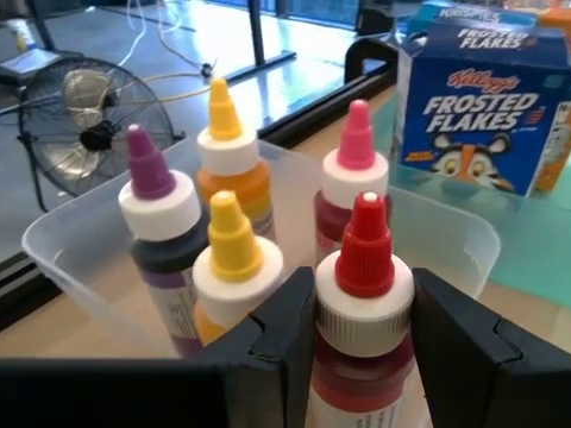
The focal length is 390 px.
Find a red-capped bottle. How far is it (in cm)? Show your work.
Pixel: (357, 168)
Endpoints: (322, 177), (385, 191)
Apparent size = √((385 - 322)² + (191 - 177)²) = 65 px
Physical size ≈ 2.6 cm
Distance from the camera = focal length · physical size / apparent size = 390 · 2.6 / 65 = 15.6 cm
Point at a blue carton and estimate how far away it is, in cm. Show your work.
Pixel: (485, 73)
Endpoints: (399, 96), (567, 114)
Apparent size = √((567 - 399)² + (114 - 96)²) = 169 px
Physical size ≈ 8.4 cm
Distance from the camera = focal length · physical size / apparent size = 390 · 8.4 / 169 = 19.4 cm
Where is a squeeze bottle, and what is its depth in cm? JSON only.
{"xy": [167, 220], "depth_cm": 13.7}
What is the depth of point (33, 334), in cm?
20.5
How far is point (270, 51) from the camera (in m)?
3.095
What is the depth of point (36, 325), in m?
0.209
